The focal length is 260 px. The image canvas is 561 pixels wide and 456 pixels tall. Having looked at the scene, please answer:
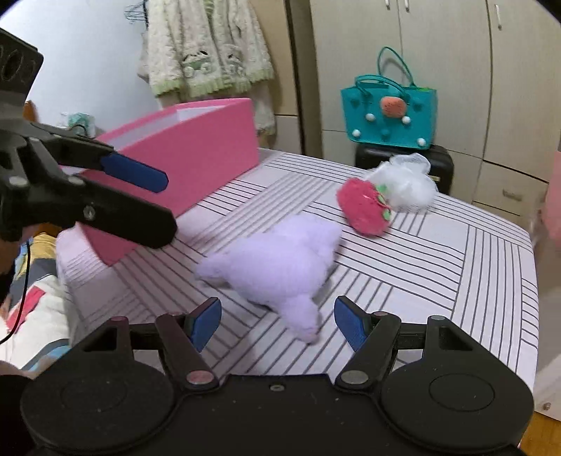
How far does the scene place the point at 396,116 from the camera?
2.238ft

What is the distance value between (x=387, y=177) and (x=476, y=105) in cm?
83.3

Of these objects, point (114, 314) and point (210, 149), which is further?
point (210, 149)

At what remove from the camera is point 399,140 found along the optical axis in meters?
0.74

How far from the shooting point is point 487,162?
730 millimetres

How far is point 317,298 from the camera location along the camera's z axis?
0.19 m

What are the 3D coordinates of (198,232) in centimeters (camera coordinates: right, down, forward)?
(-8.5, -1.2, 27.7)

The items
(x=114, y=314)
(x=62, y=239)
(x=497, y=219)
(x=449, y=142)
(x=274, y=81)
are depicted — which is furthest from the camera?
(x=274, y=81)

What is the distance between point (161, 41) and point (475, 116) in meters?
1.20

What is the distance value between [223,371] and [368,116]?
2.758ft

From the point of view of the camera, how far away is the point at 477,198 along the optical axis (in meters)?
0.84

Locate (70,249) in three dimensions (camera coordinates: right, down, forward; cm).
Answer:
(-29.0, 0.8, 28.4)

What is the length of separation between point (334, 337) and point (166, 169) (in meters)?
0.25

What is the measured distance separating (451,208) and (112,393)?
348 millimetres

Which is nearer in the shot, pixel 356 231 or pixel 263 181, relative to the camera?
pixel 356 231

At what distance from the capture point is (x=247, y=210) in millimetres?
303

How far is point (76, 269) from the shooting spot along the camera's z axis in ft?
0.81

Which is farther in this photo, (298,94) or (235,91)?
(235,91)

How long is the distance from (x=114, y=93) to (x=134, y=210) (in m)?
1.58

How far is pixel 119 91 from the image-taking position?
111.8 centimetres

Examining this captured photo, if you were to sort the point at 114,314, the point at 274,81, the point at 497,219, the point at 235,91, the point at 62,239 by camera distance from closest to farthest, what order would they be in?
the point at 114,314 < the point at 497,219 < the point at 62,239 < the point at 235,91 < the point at 274,81

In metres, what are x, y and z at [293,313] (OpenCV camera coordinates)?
(0.011, 0.044, 0.163)

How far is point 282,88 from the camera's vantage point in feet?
3.72
